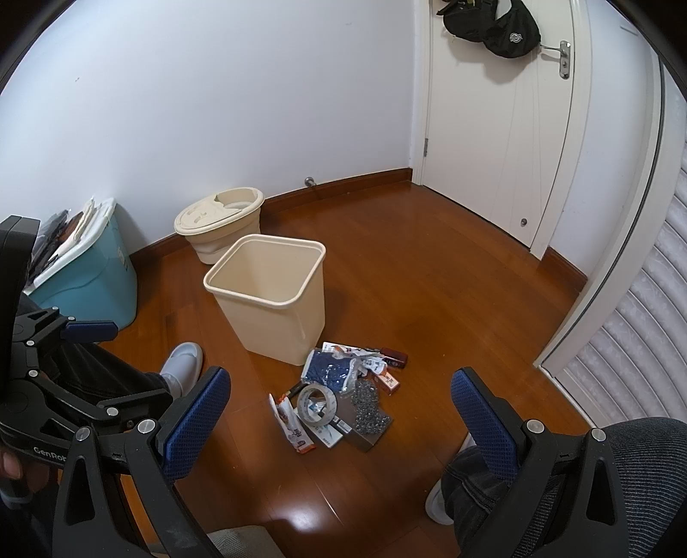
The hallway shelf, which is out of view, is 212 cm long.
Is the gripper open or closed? The gripper is open.
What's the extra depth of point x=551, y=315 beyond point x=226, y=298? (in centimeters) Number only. 21.3
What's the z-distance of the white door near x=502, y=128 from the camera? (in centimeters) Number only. 84.3
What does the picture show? A gripper is held over a room with a wooden floor, where a beige bin stands beside a pile of small items, with other containers near the wall and a door at the back.
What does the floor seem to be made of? The floor seems to be made of wood.
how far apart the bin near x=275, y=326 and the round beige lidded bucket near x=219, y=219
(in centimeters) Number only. 52.8
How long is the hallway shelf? 212 cm
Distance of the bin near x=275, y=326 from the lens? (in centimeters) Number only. 54.2
